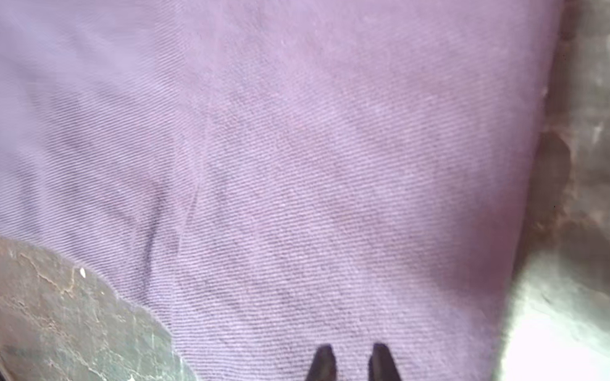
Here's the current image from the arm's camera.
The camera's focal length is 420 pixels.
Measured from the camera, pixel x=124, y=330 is twenty-eight centimetres away.
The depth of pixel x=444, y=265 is thirteen centimetres.
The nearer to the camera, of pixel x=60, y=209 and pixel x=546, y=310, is pixel x=546, y=310.
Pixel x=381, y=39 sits eleven centimetres from the camera.
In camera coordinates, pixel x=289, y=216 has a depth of fourteen centimetres.
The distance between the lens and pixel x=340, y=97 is twelve centimetres.
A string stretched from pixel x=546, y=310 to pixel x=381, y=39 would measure nine centimetres.
